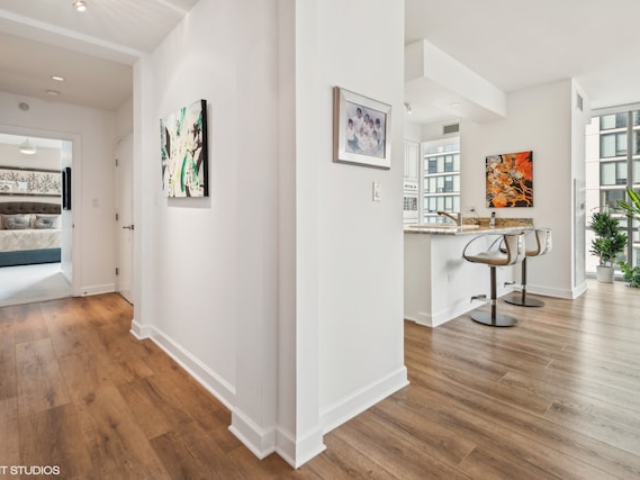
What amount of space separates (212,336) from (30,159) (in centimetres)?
856

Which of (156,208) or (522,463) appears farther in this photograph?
(156,208)

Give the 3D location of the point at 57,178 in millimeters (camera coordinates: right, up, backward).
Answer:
(-6104, 1442, -8452)

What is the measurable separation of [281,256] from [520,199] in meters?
4.40

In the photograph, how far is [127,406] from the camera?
6.78 ft

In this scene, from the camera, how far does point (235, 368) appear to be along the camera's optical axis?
2014 mm

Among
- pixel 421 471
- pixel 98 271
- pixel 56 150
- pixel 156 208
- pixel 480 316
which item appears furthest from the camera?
pixel 56 150

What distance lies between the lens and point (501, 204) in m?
5.05

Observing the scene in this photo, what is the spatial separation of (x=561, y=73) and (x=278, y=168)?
4.38 m

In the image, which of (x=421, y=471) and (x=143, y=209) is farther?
(x=143, y=209)

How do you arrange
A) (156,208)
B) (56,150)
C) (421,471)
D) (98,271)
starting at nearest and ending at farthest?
1. (421,471)
2. (156,208)
3. (98,271)
4. (56,150)

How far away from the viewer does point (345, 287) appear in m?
1.93

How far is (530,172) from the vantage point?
186 inches

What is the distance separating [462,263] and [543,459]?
2.51 metres

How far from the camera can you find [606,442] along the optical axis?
5.48ft

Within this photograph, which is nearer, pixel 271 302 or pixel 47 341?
pixel 271 302

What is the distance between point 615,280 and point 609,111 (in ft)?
8.58

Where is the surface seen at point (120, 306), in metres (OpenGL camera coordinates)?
(-2.40, -0.80, -4.35)

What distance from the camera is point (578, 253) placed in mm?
4786

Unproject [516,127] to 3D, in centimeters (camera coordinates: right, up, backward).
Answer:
(270, 154, -484)

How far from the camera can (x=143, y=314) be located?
3208 millimetres

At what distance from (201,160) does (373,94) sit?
116 centimetres

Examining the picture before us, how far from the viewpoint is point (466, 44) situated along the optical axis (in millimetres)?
3529
